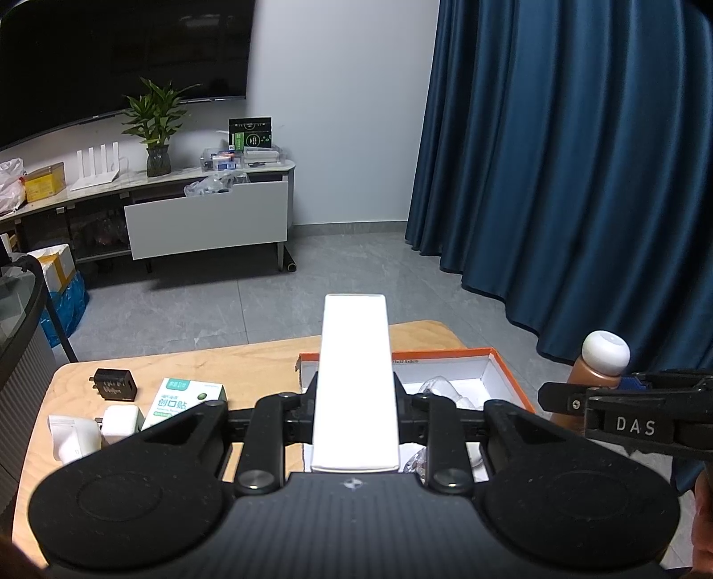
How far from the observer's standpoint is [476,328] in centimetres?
120.5

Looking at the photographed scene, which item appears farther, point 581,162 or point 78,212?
point 78,212

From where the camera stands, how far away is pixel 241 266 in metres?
1.420

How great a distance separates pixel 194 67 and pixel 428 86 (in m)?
1.165

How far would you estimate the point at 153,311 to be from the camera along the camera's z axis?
1079 millimetres

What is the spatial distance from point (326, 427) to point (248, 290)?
1.246 metres

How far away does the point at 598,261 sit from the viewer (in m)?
0.840

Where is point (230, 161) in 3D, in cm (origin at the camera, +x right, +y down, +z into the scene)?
(-49.7, -57.0, 116.3)

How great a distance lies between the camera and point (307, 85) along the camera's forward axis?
1.306 meters

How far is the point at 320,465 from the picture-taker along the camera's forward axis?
0.277 feet

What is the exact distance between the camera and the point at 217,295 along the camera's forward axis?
1213 millimetres

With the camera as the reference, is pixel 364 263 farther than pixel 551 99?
Yes

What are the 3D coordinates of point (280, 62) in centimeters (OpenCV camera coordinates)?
(-34.9, -111.5, 119.5)

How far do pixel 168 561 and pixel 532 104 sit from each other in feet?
4.564

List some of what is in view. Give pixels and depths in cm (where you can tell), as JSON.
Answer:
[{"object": "green-and-white packet", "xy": [187, 401]}, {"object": "wooden table", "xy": [250, 361], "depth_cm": 39.1}, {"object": "white charger", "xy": [120, 419], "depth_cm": 25.3}, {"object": "black charger", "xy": [112, 384], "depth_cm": 28.9}, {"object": "flat white box", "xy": [355, 370], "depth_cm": 10.8}, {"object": "bottle", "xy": [600, 370], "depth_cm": 15.5}]

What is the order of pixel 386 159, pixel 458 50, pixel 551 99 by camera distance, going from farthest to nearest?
pixel 386 159 → pixel 458 50 → pixel 551 99

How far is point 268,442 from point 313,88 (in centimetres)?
164.8

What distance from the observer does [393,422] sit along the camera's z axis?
3.70 inches
